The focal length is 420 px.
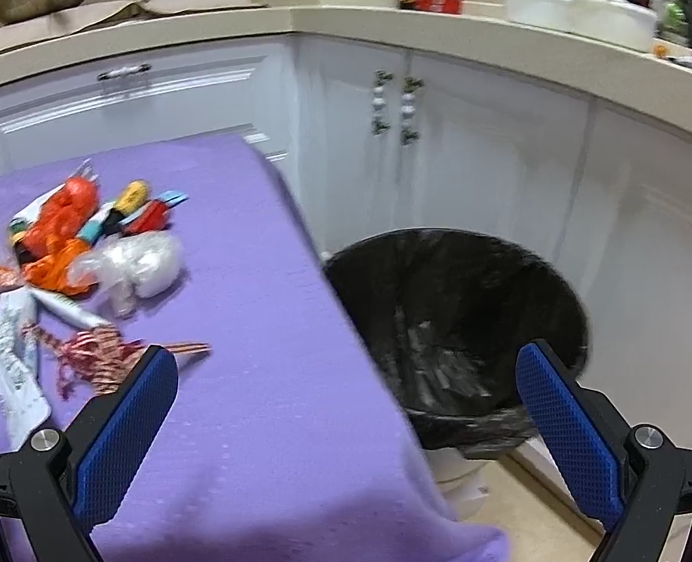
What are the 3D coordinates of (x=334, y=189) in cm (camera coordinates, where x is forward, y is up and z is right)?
(97.9, 21.5, -2.8)

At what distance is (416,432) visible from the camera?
296mm

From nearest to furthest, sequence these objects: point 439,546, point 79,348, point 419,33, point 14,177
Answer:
point 79,348, point 439,546, point 14,177, point 419,33

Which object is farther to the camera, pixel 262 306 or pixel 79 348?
pixel 262 306

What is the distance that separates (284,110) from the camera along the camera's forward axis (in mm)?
982

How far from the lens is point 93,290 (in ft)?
0.891

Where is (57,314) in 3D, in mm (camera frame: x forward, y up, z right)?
(240, -29, -197)

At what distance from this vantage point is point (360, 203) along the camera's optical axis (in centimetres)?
90.0

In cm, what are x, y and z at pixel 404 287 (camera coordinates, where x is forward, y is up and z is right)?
(49.5, -0.8, 6.9)

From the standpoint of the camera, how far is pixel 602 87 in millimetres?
354

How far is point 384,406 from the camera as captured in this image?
21.4 cm

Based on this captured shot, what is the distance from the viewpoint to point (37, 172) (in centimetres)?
45.5

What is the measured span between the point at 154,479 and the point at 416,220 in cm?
66.6

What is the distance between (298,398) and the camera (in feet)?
0.699

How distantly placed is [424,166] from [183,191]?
0.430m

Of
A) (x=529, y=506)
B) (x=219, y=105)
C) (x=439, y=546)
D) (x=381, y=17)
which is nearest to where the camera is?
(x=439, y=546)

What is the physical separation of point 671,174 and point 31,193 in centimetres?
74.0

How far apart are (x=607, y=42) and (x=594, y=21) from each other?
0.137ft

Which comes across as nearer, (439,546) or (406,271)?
(439,546)

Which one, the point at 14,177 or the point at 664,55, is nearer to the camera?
the point at 14,177

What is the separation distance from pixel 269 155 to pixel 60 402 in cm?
92.4

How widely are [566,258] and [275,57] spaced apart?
776mm

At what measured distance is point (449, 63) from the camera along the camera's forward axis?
0.553 m
